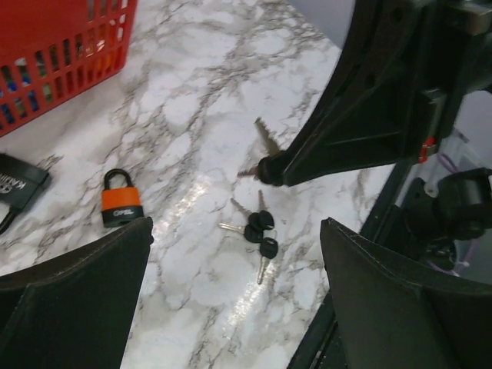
Q: In the camera image, which side of the black padlock at x=23, y=181, right or left, is the one nearer the gripper? Answer in JSON.
A: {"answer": "right"}
Q: Would the black padlock at x=23, y=181 sit on the right once the photo is rotated through 180 degrees? Answer in JSON.
A: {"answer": "yes"}
